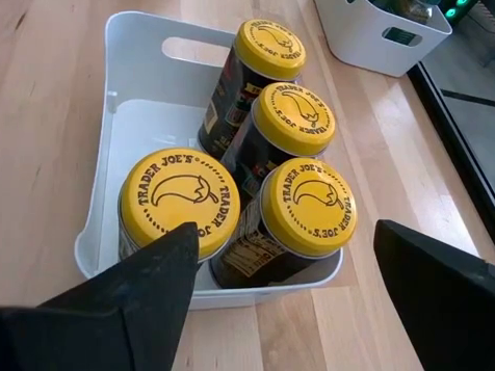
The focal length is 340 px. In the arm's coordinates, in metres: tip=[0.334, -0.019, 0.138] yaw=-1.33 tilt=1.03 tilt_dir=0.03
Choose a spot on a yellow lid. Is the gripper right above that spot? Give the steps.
Yellow lid: pixel (179, 189)
Where the gripper would land: (232, 297)
Gap right in the image ≈ -0.034 m
Gap up in the image ≈ 0.031 m
Image right, in the arm's axes = (cos(yaw), sin(yaw)) = (cos(-1.33), sin(-1.33)) = (0.238, -0.971)
Image up, in the arm's axes = (-sin(yaw), cos(yaw)) = (0.971, 0.238)
Move = gap right × image right + gap up × image up = -0.034 × (0.238, -0.971) + 0.031 × (0.971, 0.238) = (0.022, 0.040) m
Target = tip + move = (0.334, -0.019) + (0.022, 0.040) = (0.356, 0.021) m
Length of the move = √(0.022² + 0.040²) = 0.046 m
Lined up (within 0.02 m)? 0.046 ≥ 0.02, so no
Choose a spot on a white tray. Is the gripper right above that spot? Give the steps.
White tray: pixel (160, 85)
Where the gripper would land: (232, 297)
Gap right in the image ≈ -0.057 m
Gap up in the image ≈ 0.186 m
Image right, in the arm's axes = (cos(yaw), sin(yaw)) = (cos(-1.33), sin(-1.33)) = (0.238, -0.971)
Image up, in the arm's axes = (-sin(yaw), cos(yaw)) = (0.971, 0.238)
Move = gap right × image right + gap up × image up = -0.057 × (0.238, -0.971) + 0.186 × (0.971, 0.238) = (0.167, 0.100) m
Target = tip + move = (0.334, -0.019) + (0.167, 0.100) = (0.501, 0.081) m
Length of the move = √(0.167² + 0.100²) = 0.195 m
Lined up (within 0.02 m)? 0.195 ≥ 0.02, so no
